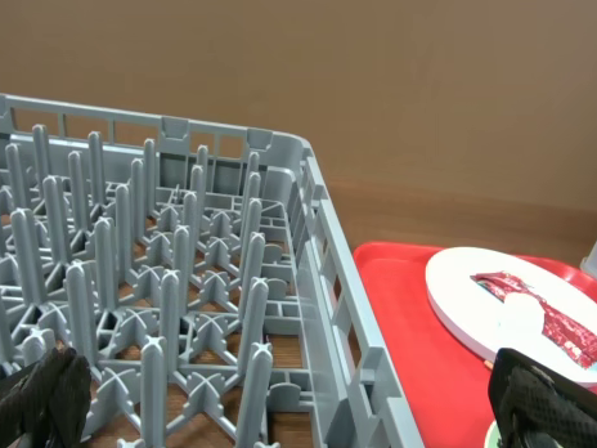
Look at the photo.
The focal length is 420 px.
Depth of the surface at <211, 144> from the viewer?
roughly 481 mm

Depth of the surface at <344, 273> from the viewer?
roughly 261 mm

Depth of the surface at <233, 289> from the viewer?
roughly 374 mm

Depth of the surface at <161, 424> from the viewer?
roughly 219 mm

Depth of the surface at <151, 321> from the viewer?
roughly 300 mm

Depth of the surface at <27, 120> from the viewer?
roughly 458 mm

